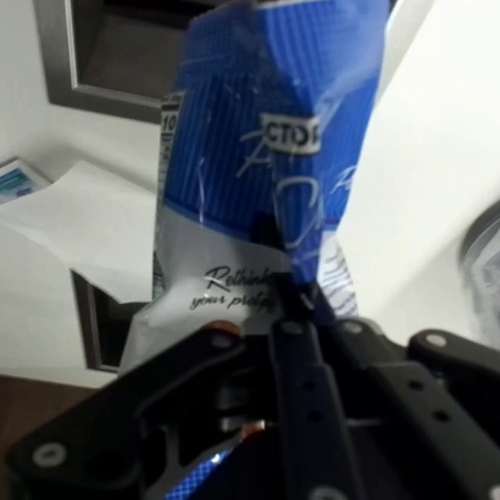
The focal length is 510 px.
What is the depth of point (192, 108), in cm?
14.4
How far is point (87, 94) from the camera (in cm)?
29.9
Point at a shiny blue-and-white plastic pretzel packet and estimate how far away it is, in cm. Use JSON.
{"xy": [267, 103], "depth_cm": 12.8}
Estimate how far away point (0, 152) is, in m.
0.350
